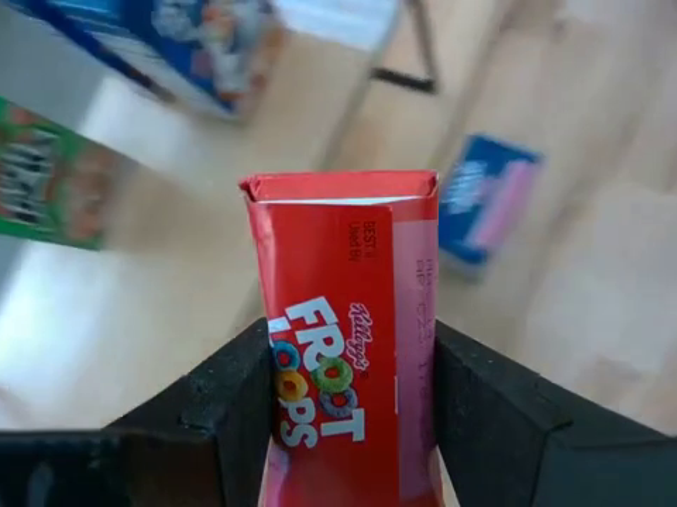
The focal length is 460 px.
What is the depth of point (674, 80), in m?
0.34
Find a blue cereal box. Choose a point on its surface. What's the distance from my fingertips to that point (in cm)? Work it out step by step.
Where the fingertips would meet: pixel (349, 337), depth: about 11.0 cm
Blue cereal box: pixel (487, 192), depth: about 26.2 cm
Forward = object depth - fingertip depth = 26.2 - 11.0 = 15.2 cm
Right of the fingertips: about 9.4 cm
Down from the fingertips: about -5.7 cm
Straight-line distance = sqrt(forward^2 + right^2 + down^2) = sqrt(15.2^2 + 9.4^2 + (-5.7)^2) = 18.8 cm
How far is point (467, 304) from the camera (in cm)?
37.4
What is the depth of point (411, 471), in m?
0.09
